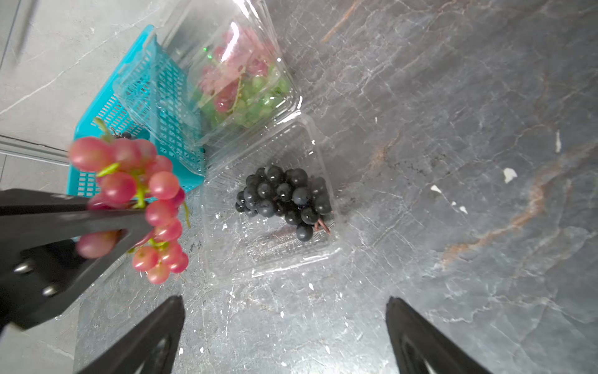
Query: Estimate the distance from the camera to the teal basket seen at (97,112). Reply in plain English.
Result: Maybe 445mm.
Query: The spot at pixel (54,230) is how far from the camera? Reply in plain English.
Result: It's 113mm away.
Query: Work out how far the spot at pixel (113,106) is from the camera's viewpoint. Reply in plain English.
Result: Its depth is about 440mm.
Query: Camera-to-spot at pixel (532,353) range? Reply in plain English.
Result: Somewhere near 145mm.
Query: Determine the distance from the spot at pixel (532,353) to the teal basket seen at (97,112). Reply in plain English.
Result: Close to 696mm.
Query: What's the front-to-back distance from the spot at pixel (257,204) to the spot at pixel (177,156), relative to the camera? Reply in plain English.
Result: Around 61mm, I think.
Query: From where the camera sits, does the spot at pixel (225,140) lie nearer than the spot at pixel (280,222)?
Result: No.
